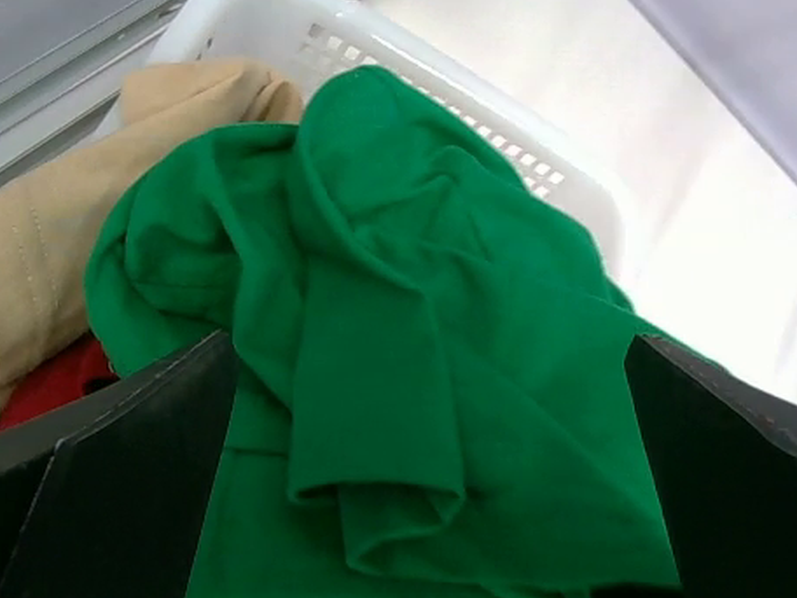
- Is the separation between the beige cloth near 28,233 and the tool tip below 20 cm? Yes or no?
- Yes.
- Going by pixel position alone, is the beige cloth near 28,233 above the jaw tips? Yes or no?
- Yes.
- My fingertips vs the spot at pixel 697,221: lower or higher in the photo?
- Lower.
